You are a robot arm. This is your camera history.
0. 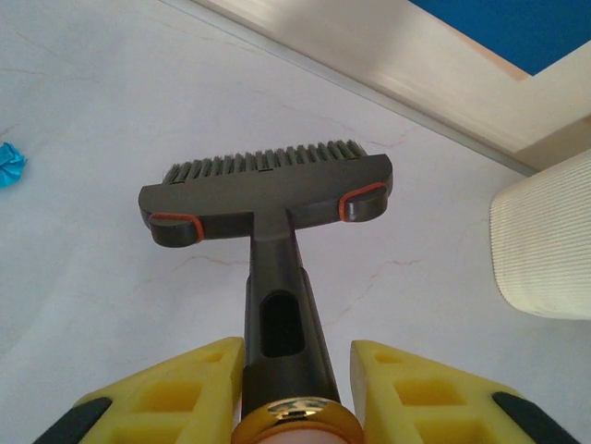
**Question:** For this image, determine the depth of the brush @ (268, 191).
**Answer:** That's 190 millimeters.

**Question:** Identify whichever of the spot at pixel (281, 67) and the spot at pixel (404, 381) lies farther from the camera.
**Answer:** The spot at pixel (281, 67) is more distant.

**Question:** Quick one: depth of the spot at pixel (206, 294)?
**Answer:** The spot at pixel (206, 294) sits about 372 millimeters away.

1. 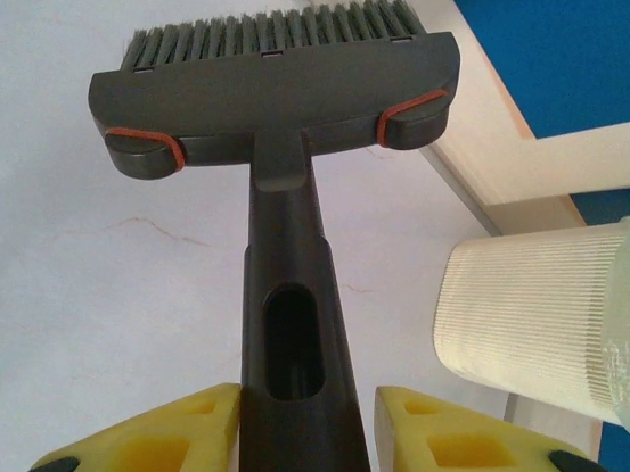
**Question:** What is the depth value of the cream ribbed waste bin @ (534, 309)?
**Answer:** It's 528 millimeters away.

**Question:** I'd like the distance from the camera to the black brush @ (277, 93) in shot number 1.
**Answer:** That's 151 millimeters.

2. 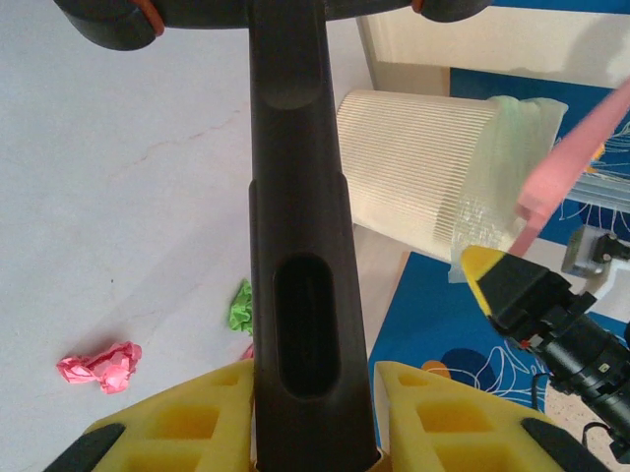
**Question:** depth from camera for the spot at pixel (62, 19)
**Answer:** It's roughly 234 millimeters from the lens.

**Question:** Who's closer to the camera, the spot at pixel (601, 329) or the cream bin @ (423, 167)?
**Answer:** It looks like the spot at pixel (601, 329) is nearer.

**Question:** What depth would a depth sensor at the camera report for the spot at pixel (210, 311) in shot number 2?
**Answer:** Looks like 467 millimeters.

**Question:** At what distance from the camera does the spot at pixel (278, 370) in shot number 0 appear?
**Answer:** Looks like 84 millimeters.

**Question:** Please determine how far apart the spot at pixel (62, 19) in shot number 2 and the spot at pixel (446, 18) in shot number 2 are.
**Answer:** Roughly 237 millimeters in a straight line.

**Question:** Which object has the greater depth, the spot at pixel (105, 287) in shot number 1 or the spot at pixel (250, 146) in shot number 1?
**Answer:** The spot at pixel (105, 287) in shot number 1, it's more distant.

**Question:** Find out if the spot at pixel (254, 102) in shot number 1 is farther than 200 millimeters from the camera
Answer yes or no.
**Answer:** No.

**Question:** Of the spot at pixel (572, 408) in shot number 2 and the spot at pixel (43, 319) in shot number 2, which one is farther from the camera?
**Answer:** Looks like the spot at pixel (572, 408) in shot number 2.

